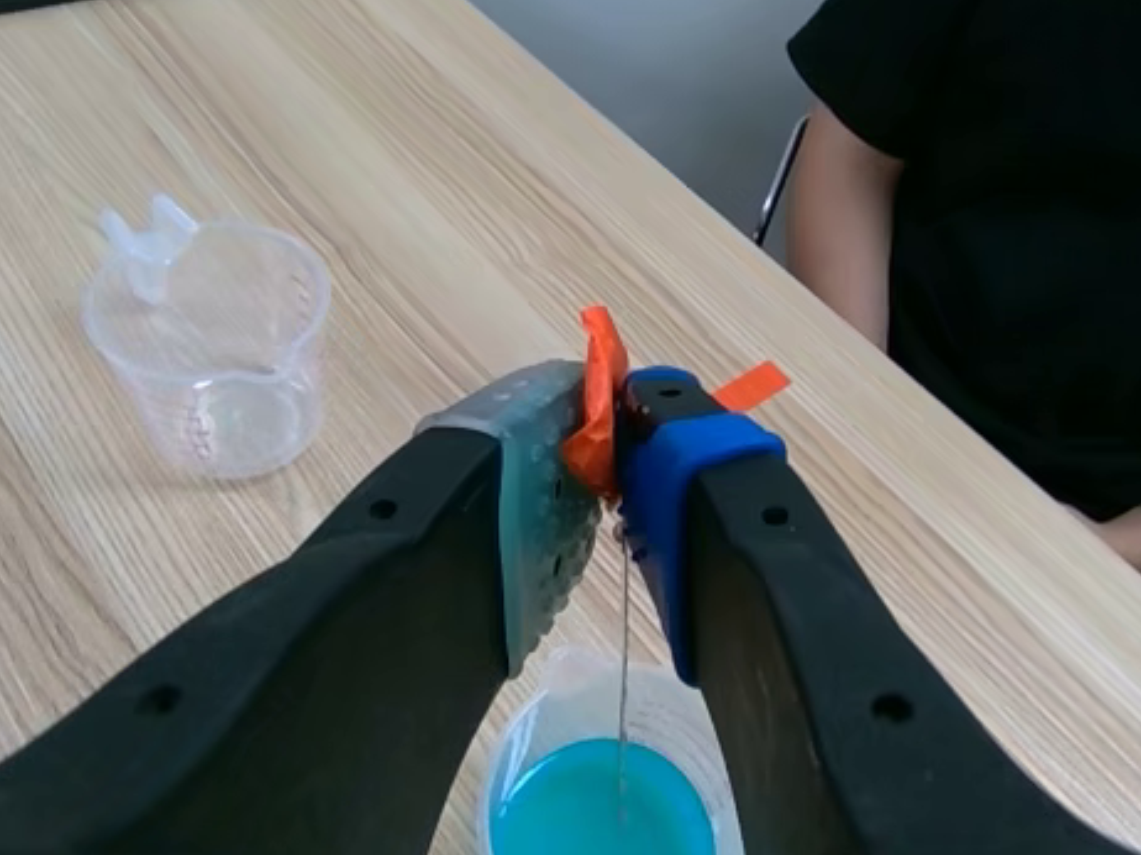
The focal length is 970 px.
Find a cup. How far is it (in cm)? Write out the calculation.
Location: (201, 312)
Edges: (177, 466), (233, 221)
Span in pixels = sqrt((233 - 177)**2 + (466 - 221)**2) = 251 px
True span ~ 11.0 cm
Distance from the camera = focal length * true span / span in pixels = 970 * 11.0 / 251 = 42.5 cm
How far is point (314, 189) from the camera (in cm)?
56.8
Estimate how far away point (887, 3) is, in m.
0.670
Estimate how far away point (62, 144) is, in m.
0.552
